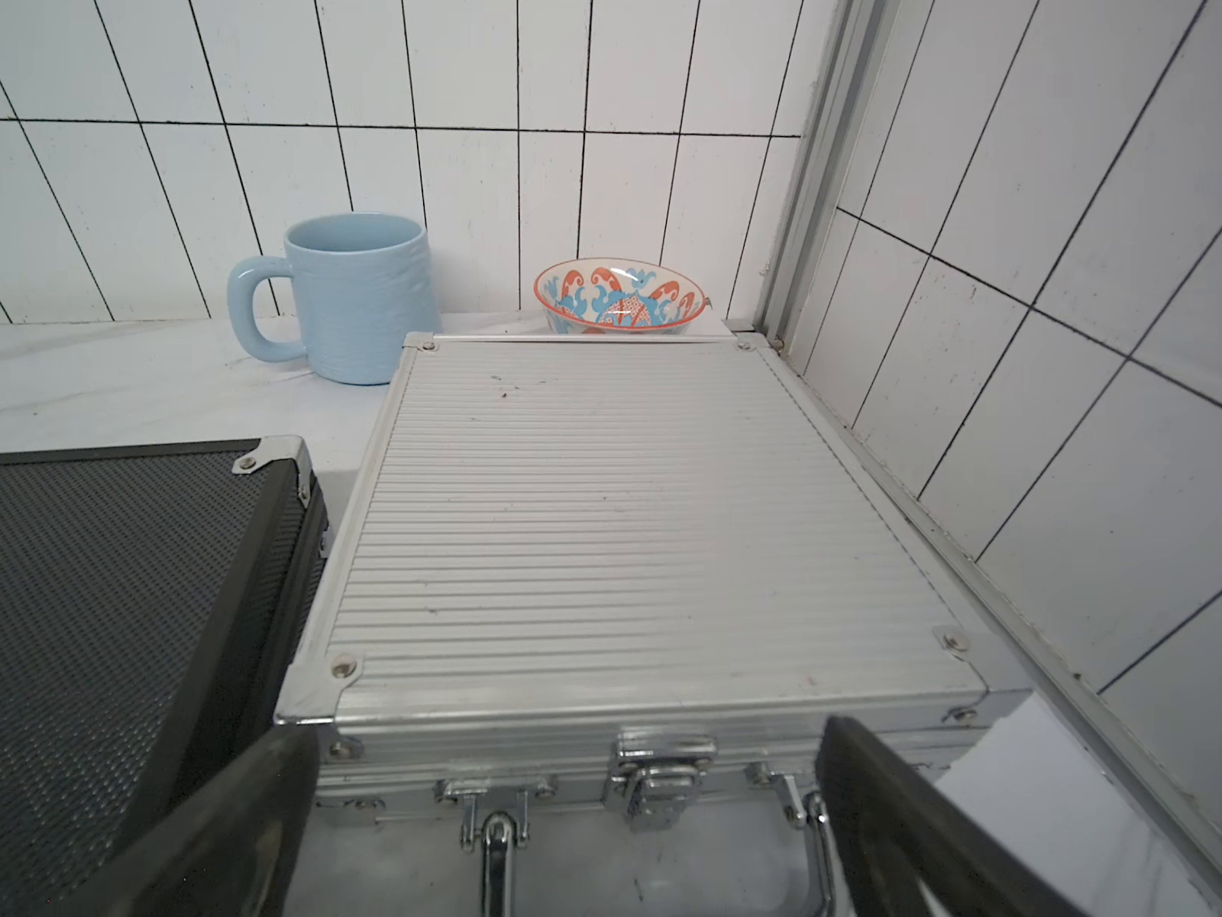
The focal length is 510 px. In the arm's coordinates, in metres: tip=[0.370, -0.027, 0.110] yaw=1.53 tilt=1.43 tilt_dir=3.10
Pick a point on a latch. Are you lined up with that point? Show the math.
Latch: pixel (656, 772)
Where the gripper would land if it went straight down: (562, 825)
Offset right in the picture ≈ 0.027 m
Offset up in the picture ≈ 0.022 m
Picture right, in the arm's axes = (cos(yaw), sin(yaw)) = (cos(1.53), sin(1.53)) = (0.041, 0.999)
Picture up, in the arm's axes = (-sin(yaw), cos(yaw)) = (-0.999, 0.041)
Move = offset right × picture right + offset up × picture up = 0.027 × (0.041, 0.999) + 0.022 × (-0.999, 0.041) = (-0.021, 0.028) m
New position = tip + move = (0.370, -0.027) + (-0.021, 0.028) = (0.349, 0.001) m
Distance to move = √((-0.021)² + 0.028²) = 0.035 m
Lined up (within 0.02 m)? 0.035 ≥ 0.02, so no
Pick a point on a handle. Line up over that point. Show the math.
Handle: pixel (254, 269)
Where the gripper would land if it went straight down: (562, 825)
Offset right in the picture ≈ -0.197 m
Offset up in the picture ≈ 0.272 m
Picture right, in the arm's axes = (cos(yaw), sin(yaw)) = (cos(1.53), sin(1.53)) = (0.041, 0.999)
Picture up, in the arm's axes = (-sin(yaw), cos(yaw)) = (-0.999, 0.041)
Move = offset right × picture right + offset up × picture up = -0.197 × (0.041, 0.999) + 0.272 × (-0.999, 0.041) = (-0.280, -0.186) m
New position = tip + move = (0.370, -0.027) + (-0.280, -0.186) = (0.090, -0.213) m
Distance to move = √((-0.280)² + (-0.186)²) = 0.336 m
Lined up before moving (within 0.02 m)? 0.336 ≥ 0.02, so no
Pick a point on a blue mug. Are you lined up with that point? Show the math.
Blue mug: pixel (356, 262)
Where the gripper would land if it went straight down: (562, 825)
Offset right in the picture ≈ -0.133 m
Offset up in the picture ≈ 0.273 m
Picture right, in the arm's axes = (cos(yaw), sin(yaw)) = (cos(1.53), sin(1.53)) = (0.041, 0.999)
Picture up, in the arm's axes = (-sin(yaw), cos(yaw)) = (-0.999, 0.041)
Move = offset right × picture right + offset up × picture up = -0.133 × (0.041, 0.999) + 0.273 × (-0.999, 0.041) = (-0.278, -0.122) m
New position = tip + move = (0.370, -0.027) + (-0.278, -0.122) = (0.092, -0.149) m
Distance to move = √((-0.278)² + (-0.122)²) = 0.304 m
Lined up (within 0.02 m)? 0.304 ≥ 0.02, so no
